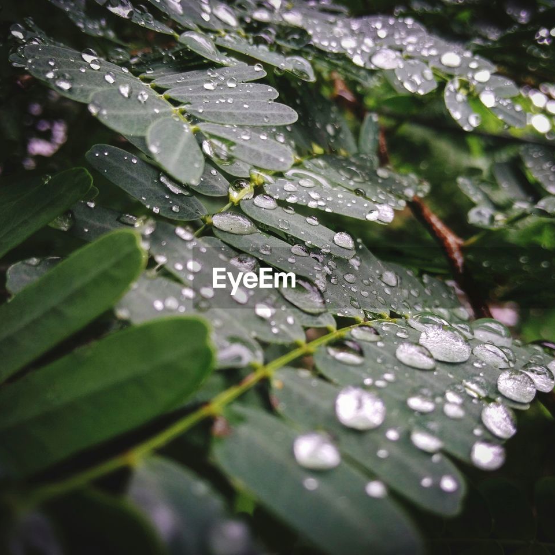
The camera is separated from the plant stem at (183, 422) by 3.4 centimeters.
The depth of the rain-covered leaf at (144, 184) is 5.2 centimeters.
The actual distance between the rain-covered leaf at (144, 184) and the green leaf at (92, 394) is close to 2.6 centimeters.
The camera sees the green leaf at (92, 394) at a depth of 3.4 centimeters.
